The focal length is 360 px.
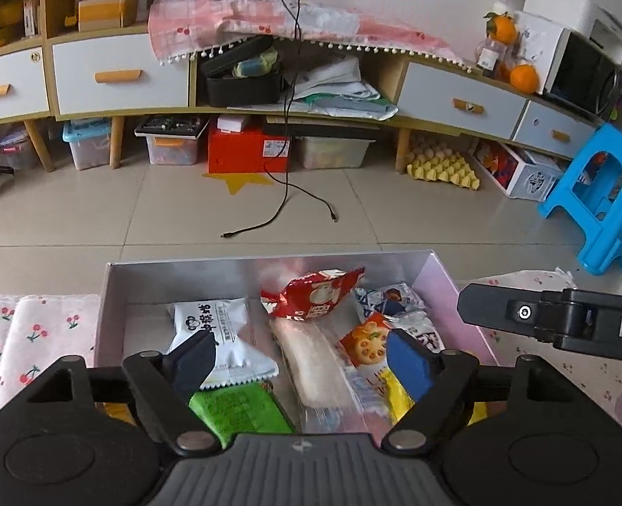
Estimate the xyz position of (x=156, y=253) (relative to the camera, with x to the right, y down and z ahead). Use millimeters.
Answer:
(-331, 0, 723)

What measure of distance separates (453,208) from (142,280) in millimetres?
1007

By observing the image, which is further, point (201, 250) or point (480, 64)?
point (480, 64)

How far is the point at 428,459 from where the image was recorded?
0.056 meters

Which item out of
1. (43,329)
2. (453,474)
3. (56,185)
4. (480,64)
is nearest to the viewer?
(453,474)

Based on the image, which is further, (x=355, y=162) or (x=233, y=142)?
(x=355, y=162)

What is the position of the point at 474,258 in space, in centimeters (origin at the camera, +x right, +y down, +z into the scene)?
(44.3, 1.6, 90.0)

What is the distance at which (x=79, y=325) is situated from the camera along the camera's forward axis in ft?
0.723

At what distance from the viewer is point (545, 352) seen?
0.939 ft

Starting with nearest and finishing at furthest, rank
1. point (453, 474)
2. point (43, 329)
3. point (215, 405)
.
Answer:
point (453, 474) < point (215, 405) < point (43, 329)

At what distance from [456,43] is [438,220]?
65.4 cm

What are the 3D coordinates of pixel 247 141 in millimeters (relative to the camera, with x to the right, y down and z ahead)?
(-166, -295, 912)

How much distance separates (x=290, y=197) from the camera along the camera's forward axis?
935 millimetres

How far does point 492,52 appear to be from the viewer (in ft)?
2.816

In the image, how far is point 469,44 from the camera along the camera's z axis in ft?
3.421

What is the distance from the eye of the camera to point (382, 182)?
3.522 feet

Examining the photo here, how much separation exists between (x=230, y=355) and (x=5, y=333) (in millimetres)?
189

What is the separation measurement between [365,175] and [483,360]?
2.981 feet

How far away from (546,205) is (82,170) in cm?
158.4

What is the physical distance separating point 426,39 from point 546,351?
0.886 meters

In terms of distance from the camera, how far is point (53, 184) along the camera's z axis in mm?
819

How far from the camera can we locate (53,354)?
0.198 m

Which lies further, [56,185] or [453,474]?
[56,185]
